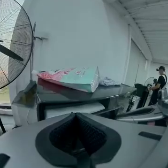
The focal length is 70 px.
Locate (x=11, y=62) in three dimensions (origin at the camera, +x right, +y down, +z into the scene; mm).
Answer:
(-669, -201, 445)

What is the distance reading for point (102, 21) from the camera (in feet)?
3.22

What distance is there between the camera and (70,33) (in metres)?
0.75

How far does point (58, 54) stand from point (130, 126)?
34.22 inches

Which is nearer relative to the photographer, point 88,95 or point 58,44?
point 88,95

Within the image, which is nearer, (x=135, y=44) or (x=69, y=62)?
(x=69, y=62)

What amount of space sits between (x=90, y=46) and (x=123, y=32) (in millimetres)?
1185

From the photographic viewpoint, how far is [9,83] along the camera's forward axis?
37.6cm

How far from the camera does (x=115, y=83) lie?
422 mm

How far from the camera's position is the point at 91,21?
86.3cm

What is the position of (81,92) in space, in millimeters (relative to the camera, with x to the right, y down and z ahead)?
(-8, 25, 216)

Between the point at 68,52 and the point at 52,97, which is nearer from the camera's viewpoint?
the point at 52,97

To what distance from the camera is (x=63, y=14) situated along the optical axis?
0.62 meters

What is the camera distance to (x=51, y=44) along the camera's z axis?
2.211 ft

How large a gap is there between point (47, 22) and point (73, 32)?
0.34 metres

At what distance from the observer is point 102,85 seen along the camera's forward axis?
0.36m

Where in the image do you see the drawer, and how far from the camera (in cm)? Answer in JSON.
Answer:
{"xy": [70, 109], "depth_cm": 17.3}

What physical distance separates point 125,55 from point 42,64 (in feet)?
6.21
